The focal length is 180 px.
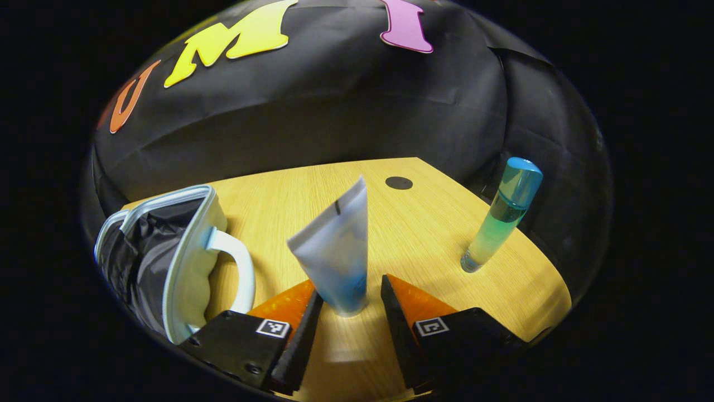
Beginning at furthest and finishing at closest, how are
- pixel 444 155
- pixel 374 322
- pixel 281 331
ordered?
pixel 444 155, pixel 374 322, pixel 281 331

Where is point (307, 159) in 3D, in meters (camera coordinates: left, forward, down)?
(0.100, 0.389, -0.130)

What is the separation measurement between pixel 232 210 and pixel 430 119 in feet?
1.652

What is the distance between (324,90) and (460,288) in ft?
1.414

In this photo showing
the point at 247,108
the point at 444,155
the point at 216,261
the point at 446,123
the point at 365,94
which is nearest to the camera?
the point at 216,261

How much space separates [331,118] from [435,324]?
400mm

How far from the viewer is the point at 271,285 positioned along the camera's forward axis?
158 mm

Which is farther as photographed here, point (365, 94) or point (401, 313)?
point (365, 94)

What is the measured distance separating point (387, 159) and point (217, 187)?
1.390 ft

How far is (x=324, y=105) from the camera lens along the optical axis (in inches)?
12.22

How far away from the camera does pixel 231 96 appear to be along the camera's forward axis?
0.235 meters

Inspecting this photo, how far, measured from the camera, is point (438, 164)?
472mm

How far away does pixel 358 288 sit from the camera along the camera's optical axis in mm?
104

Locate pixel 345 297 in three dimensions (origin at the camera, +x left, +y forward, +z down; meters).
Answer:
(0.004, 0.100, 0.063)

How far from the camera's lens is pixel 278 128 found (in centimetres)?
31.7

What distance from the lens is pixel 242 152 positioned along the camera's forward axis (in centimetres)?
32.6

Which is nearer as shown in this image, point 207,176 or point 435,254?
point 435,254

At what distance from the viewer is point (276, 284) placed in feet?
0.523

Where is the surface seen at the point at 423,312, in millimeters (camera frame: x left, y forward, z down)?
(-40, 79, 66)

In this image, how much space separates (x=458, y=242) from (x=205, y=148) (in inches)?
20.59

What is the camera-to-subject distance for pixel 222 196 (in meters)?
0.300

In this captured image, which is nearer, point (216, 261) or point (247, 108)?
point (216, 261)

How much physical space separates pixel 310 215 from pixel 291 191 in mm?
89
